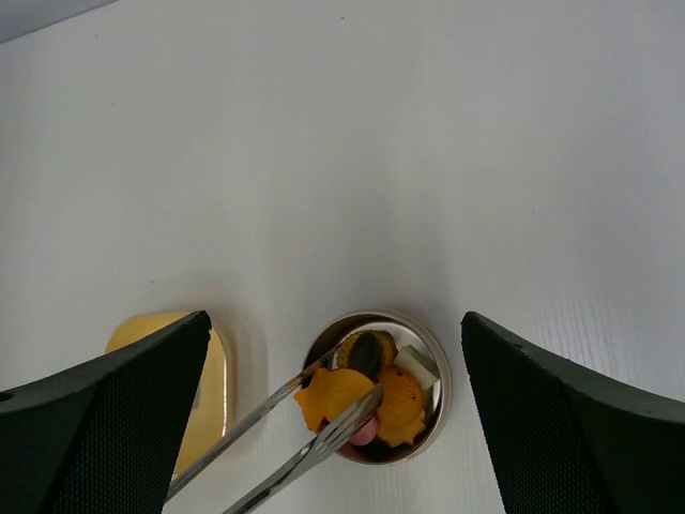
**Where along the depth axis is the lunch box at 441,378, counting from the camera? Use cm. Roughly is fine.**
31

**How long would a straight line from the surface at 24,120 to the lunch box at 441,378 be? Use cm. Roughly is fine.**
63

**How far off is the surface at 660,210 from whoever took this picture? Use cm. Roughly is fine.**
31

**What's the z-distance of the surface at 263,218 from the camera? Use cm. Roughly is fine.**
42

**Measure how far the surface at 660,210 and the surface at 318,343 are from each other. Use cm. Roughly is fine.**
28

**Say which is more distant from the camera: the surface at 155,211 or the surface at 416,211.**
surface at 155,211

